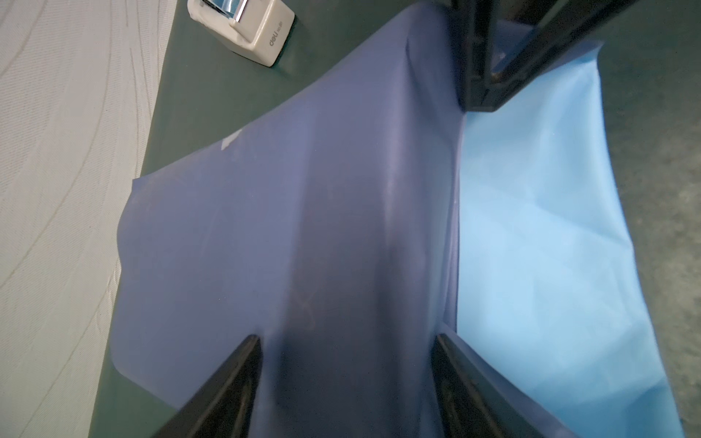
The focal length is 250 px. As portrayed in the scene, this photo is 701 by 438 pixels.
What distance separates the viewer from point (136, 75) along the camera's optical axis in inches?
15.26

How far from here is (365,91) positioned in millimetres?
83

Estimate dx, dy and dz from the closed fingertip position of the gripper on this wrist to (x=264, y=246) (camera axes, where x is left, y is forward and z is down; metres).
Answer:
(0.034, 0.008, -0.037)

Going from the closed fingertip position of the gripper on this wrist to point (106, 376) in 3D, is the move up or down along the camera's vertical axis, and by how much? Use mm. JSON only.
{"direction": "down", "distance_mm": 187}

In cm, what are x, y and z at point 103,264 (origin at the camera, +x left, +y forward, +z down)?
(38.0, 38.0, 7.7)

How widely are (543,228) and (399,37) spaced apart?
0.329 feet

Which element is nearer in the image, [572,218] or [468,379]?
[468,379]

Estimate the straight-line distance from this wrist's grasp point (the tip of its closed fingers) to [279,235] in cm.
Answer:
5.0

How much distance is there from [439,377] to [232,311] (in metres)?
0.09

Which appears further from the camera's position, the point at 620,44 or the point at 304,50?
the point at 304,50

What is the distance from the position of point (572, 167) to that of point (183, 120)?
0.41 m

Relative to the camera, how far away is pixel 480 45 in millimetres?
84

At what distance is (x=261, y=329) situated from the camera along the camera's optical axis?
96 mm

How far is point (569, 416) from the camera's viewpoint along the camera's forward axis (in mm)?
101

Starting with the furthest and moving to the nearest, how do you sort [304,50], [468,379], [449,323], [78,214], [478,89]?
[78,214] > [304,50] > [449,323] > [478,89] > [468,379]

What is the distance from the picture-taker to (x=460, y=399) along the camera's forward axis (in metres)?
0.07

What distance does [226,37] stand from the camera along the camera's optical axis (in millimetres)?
231

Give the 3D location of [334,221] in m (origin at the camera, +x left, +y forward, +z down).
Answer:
(0.004, 0.084, 0.003)

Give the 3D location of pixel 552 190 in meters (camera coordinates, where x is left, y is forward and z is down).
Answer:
(-0.094, 0.112, -0.009)

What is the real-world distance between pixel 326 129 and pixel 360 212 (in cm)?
3.4

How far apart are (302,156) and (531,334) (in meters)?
0.12

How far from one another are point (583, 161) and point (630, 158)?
1.4 cm

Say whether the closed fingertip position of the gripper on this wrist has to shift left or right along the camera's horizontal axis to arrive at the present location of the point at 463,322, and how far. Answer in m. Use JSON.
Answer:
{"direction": "right", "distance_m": 0.060}

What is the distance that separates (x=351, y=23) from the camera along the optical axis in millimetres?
193

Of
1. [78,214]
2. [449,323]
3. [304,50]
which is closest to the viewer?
[449,323]

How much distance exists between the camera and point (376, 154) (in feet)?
0.25
